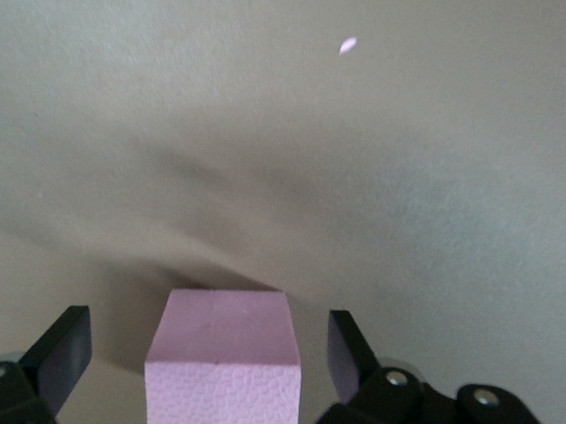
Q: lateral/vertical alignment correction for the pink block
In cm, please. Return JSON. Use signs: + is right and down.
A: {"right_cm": 0.6, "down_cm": 0.9}
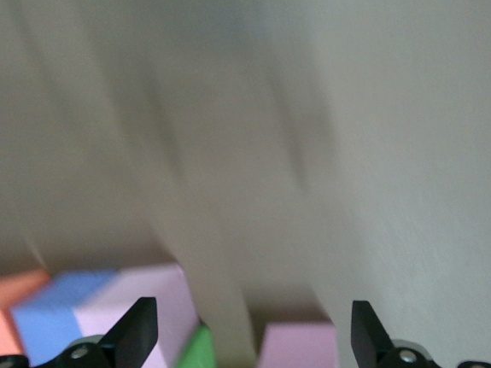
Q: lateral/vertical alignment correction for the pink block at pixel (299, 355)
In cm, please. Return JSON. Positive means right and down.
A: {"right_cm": 2.9, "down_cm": 7.5}
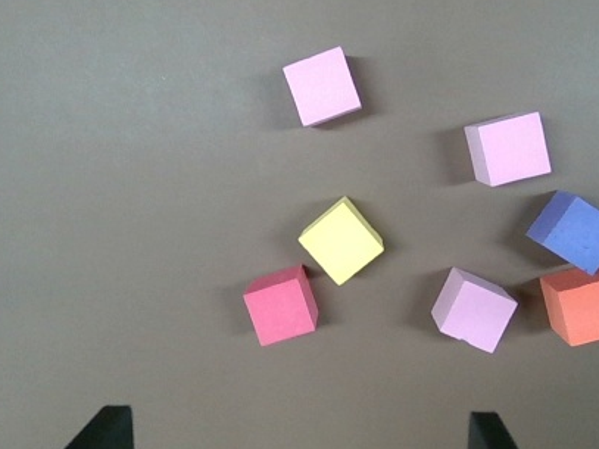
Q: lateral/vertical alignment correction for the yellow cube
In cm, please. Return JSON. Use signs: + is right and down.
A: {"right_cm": 1.3, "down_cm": -1.1}
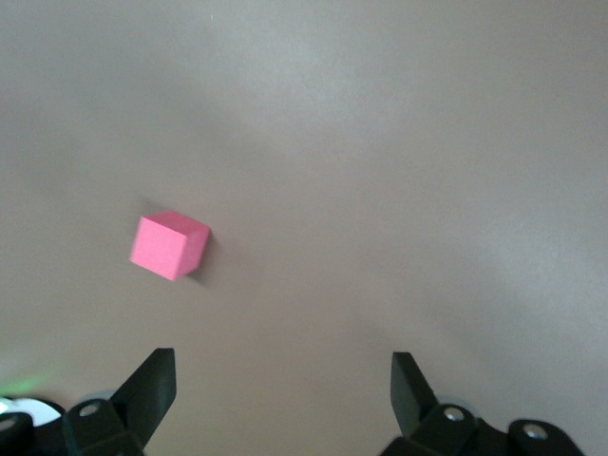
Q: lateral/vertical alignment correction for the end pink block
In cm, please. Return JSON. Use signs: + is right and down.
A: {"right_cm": -14.9, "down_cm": -3.0}
